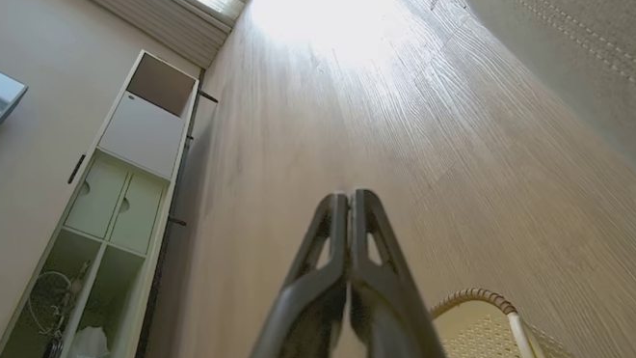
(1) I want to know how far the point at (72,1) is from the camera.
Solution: 3161 millimetres
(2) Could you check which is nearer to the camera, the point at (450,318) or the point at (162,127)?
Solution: The point at (450,318)
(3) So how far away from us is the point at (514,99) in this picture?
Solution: 741 millimetres
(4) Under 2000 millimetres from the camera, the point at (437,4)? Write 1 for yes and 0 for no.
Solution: 1
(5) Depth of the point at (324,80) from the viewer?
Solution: 1486 millimetres
